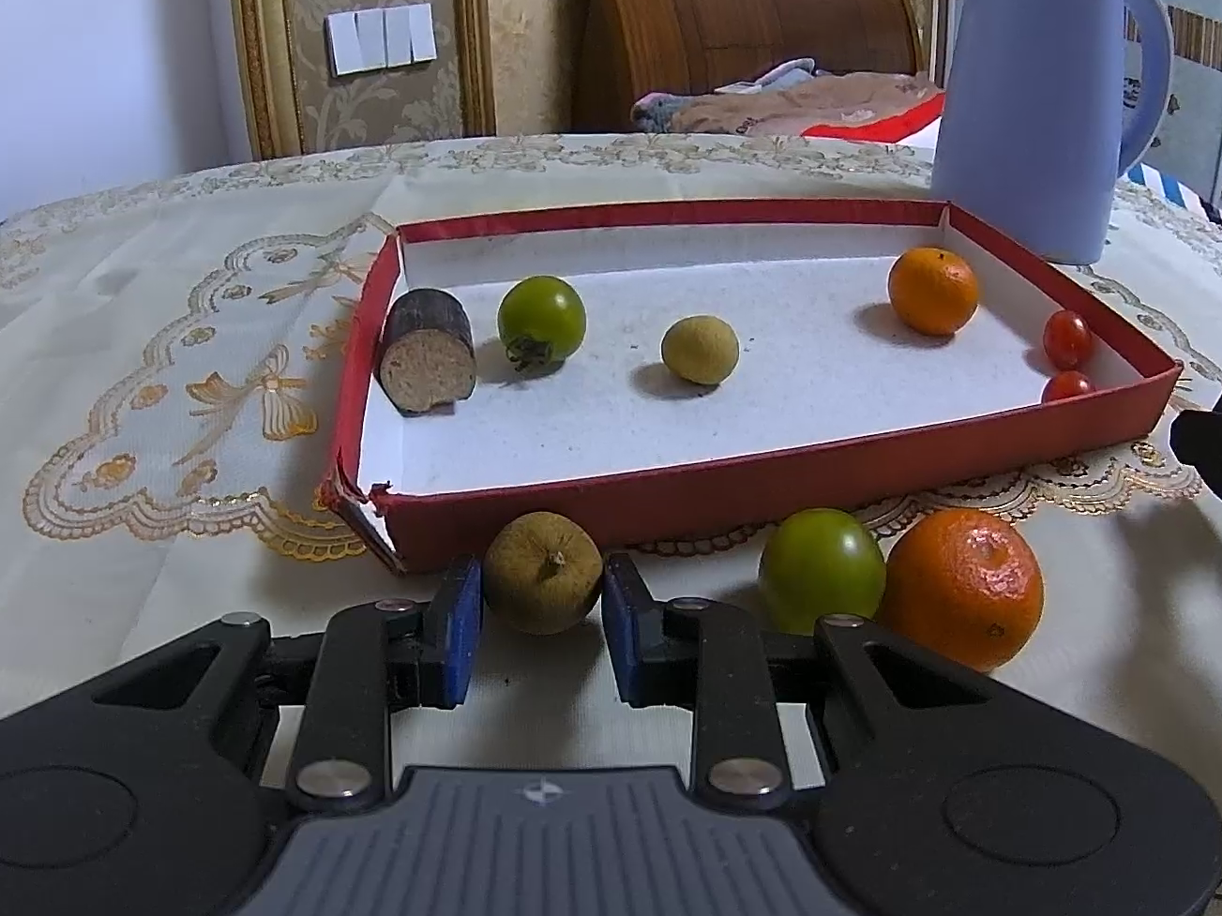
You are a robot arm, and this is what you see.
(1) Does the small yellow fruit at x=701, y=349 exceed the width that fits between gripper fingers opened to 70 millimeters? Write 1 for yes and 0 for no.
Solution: 0
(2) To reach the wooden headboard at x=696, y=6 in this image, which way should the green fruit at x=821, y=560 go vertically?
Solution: up
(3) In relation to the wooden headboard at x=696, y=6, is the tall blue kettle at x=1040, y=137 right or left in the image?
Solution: right
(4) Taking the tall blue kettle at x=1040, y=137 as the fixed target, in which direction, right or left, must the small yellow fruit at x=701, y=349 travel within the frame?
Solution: right
